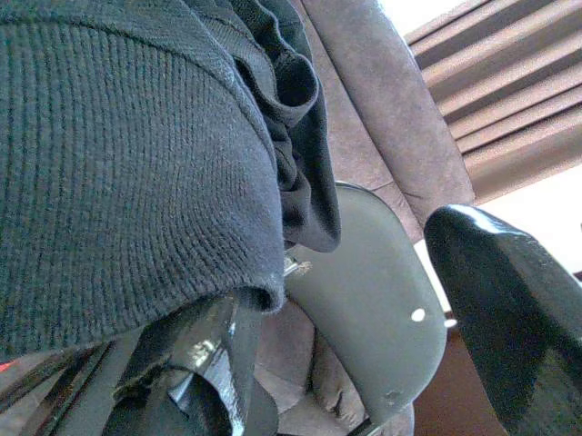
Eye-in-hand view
### Camera-to-pixel x=103, y=149 range?
6.3 cm.

### Along the viewing direction, how far away is pixel x=9, y=36?
6.1 cm.

### Of pixel x=526, y=292 and pixel x=426, y=304, which is a longer way from the camera?
Pixel x=426, y=304.

### Give me the range from the camera to pixel x=108, y=152.
6.4 cm.

### Is pixel x=151, y=201 more than 3 cm from where the picture was taken? Reply YES or NO.
YES.

### What distance separates pixel x=426, y=304 from pixel x=526, y=292?
56.2 cm.

### how far between pixel x=108, y=152 and pixel x=518, y=305
7.7 cm.

